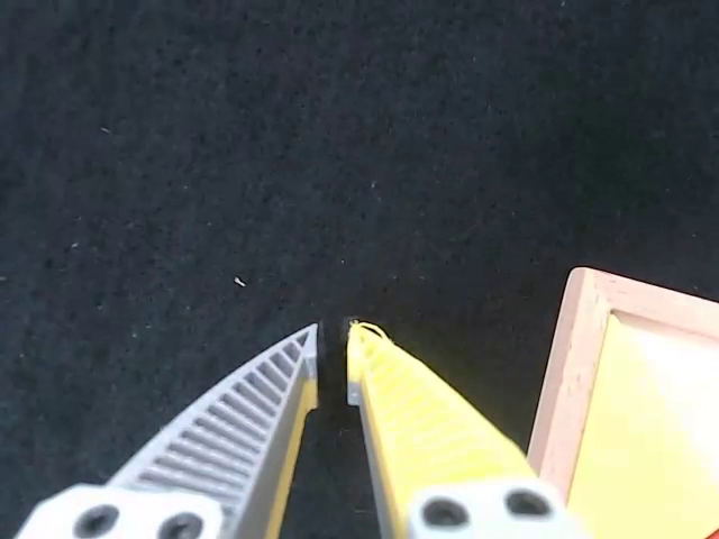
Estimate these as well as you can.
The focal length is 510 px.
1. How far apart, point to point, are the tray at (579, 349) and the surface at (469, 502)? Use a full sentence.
A straight line from the tray at (579, 349) to the surface at (469, 502) would be 8.2 cm long.
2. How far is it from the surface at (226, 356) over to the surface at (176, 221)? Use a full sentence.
distance from the surface at (226, 356) to the surface at (176, 221) is roughly 4.0 cm
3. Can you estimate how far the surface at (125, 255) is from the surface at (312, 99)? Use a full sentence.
The segment joining the surface at (312, 99) and the surface at (125, 255) has a length of 6.8 cm.
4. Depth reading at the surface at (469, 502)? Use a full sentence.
The surface at (469, 502) is at a depth of 7.3 cm.
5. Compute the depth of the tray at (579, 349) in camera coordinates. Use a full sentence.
The tray at (579, 349) lies at roughly 14.0 cm from the camera.
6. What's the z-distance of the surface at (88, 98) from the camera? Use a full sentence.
Measured from the camera, the surface at (88, 98) is 14.0 cm away.
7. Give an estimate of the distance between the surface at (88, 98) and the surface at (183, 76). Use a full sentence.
The 3D distance between the surface at (88, 98) and the surface at (183, 76) comes to 2.6 cm.
